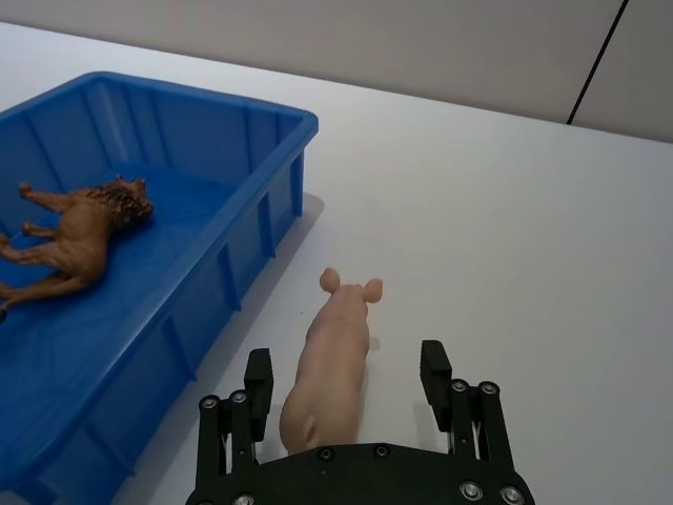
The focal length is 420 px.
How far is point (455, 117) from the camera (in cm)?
43.8
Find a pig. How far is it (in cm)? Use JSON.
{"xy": [327, 390], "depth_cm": 15.5}
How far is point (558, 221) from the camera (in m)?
0.32
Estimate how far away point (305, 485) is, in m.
0.10
